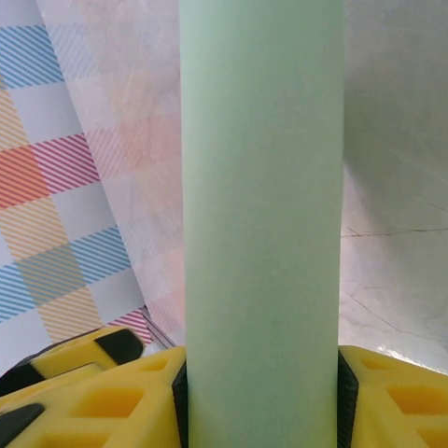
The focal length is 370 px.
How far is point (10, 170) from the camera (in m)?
0.58
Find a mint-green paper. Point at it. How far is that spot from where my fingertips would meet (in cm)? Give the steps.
Where the fingertips would meet: pixel (263, 363), depth ≈ 9.3 cm
Mint-green paper: pixel (263, 60), depth ≈ 6.5 cm
Forward = object depth - fingertip depth = 6.5 - 9.3 = -2.8 cm
Right of the fingertips ≈ 0.0 cm
Down from the fingertips ≈ -6.4 cm
Total distance = √(forward² + right² + down²) = √((-2.8)² + 0.0² + (-6.4)²) = 7.0 cm
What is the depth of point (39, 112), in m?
0.59
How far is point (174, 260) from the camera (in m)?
0.44
